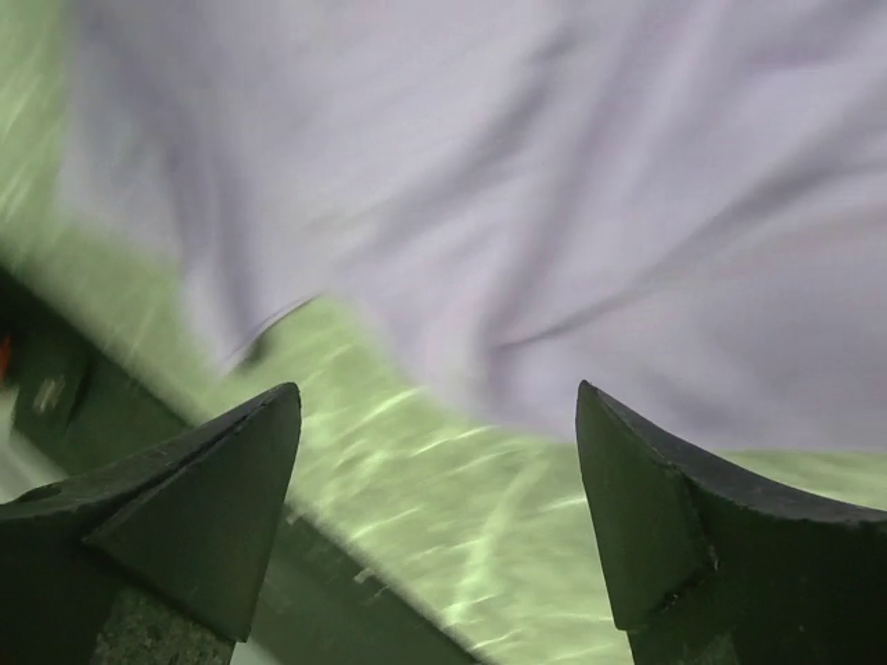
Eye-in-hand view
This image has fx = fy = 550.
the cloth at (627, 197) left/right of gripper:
Right
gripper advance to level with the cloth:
8.8 centimetres
